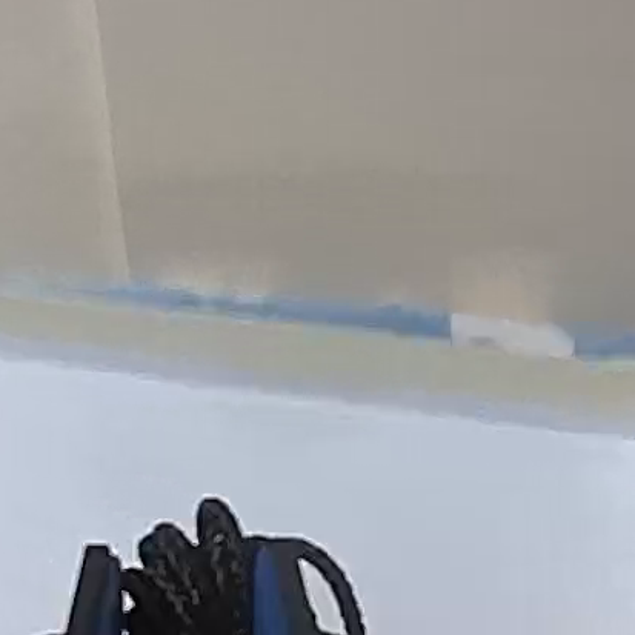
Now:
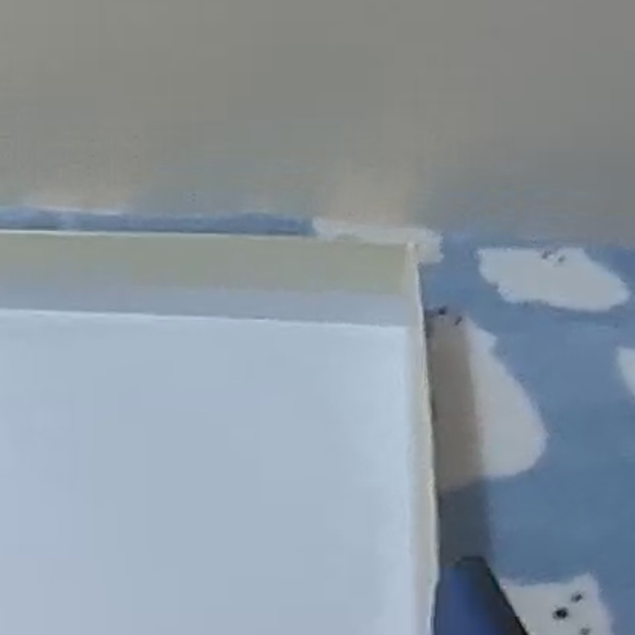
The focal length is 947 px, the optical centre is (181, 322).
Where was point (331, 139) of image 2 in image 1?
[469, 235]
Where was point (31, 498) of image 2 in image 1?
hidden
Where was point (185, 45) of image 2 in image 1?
[329, 135]
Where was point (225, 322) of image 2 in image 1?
[362, 434]
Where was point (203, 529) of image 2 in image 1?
out of view
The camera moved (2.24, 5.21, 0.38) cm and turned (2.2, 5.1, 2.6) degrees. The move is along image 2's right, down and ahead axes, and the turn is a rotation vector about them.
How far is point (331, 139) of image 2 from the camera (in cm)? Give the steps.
Same point in image 1: (469, 235)
Lens distortion: too large to triangulate
Depth ≈ 40.2 cm
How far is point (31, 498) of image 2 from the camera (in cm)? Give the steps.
Same point in image 1: hidden, so can't triangulate
Depth ≈ 27.4 cm
